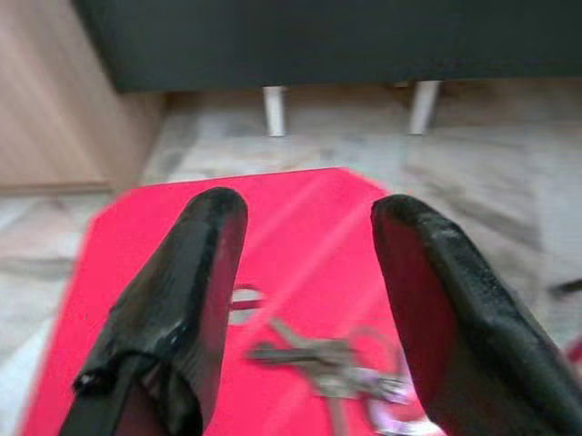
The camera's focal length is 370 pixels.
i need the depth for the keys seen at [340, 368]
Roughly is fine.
~22 centimeters.
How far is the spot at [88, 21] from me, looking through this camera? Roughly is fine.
~77 centimeters.
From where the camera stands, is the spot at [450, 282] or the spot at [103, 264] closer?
The spot at [450, 282].
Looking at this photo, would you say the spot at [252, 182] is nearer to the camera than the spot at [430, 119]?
Yes.
